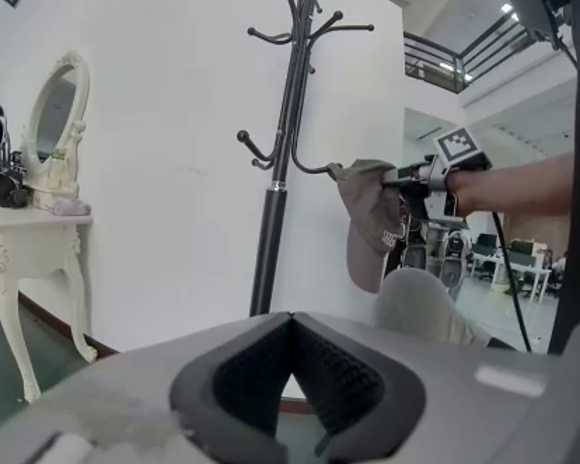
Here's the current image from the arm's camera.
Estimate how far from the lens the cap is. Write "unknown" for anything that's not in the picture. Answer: 39.8cm
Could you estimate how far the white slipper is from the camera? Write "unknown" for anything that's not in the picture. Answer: unknown
